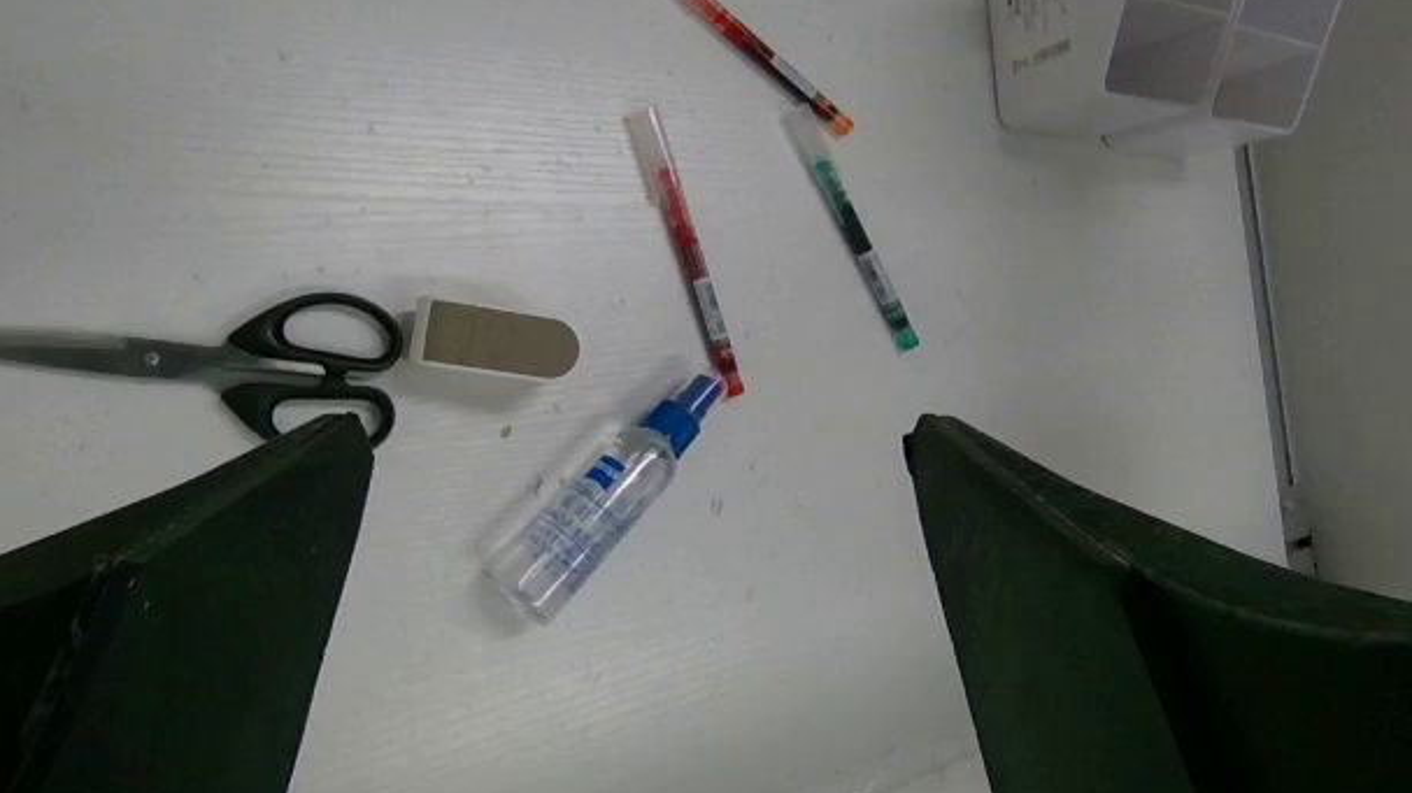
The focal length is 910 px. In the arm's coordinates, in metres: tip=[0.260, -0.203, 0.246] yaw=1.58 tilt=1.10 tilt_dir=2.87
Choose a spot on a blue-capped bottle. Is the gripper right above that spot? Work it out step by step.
Blue-capped bottle: pixel (552, 559)
Spot straight below the gripper: (374, 451)
Error right in the picture ≈ 0.067 m
Error up in the picture ≈ -0.044 m
Picture right, in the arm's axes = (cos(yaw), sin(yaw)) = (cos(1.58), sin(1.58)) = (-0.009, 1.000)
Picture up, in the arm's axes = (-sin(yaw), cos(yaw)) = (-1.000, -0.009)
Move = error right × picture right + error up × picture up = 0.067 × (-0.009, 1.000) + (-0.044) × (-1.000, -0.009) = (0.043, 0.067) m
New position = tip + move = (0.260, -0.203) + (0.043, 0.067) = (0.303, -0.136) m
Distance to move = √(0.043² + 0.067²) = 0.080 m
Lined up (within 0.02 m)? 0.080 ≥ 0.02, so no
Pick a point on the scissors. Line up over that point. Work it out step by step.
Scissors: pixel (240, 366)
Spot straight below the gripper: (374, 451)
Error right in the picture ≈ -0.050 m
Error up in the picture ≈ 0.030 m
Picture right, in the arm's axes = (cos(yaw), sin(yaw)) = (cos(1.58), sin(1.58)) = (-0.009, 1.000)
Picture up, in the arm's axes = (-sin(yaw), cos(yaw)) = (-1.000, -0.009)
Move = error right × picture right + error up × picture up = -0.050 × (-0.009, 1.000) + 0.030 × (-1.000, -0.009) = (-0.030, -0.050) m
New position = tip + move = (0.260, -0.203) + (-0.030, -0.050) = (0.230, -0.253) m
Distance to move = √((-0.030)² + (-0.050)²) = 0.058 m
Lined up to begin with (within 0.02 m)? 0.058 ≥ 0.02, so no
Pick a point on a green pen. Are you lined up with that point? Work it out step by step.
Green pen: pixel (803, 133)
Spot straight below the gripper: (374, 451)
Error right in the picture ≈ 0.207 m
Error up in the picture ≈ 0.162 m
Picture right, in the arm's axes = (cos(yaw), sin(yaw)) = (cos(1.58), sin(1.58)) = (-0.009, 1.000)
Picture up, in the arm's axes = (-sin(yaw), cos(yaw)) = (-1.000, -0.009)
Move = error right × picture right + error up × picture up = 0.207 × (-0.009, 1.000) + 0.162 × (-1.000, -0.009) = (-0.164, 0.206) m
New position = tip + move = (0.260, -0.203) + (-0.164, 0.206) = (0.096, 0.003) m
Distance to move = √((-0.164)² + 0.206²) = 0.263 m
Lined up (within 0.02 m)? 0.263 ≥ 0.02, so no
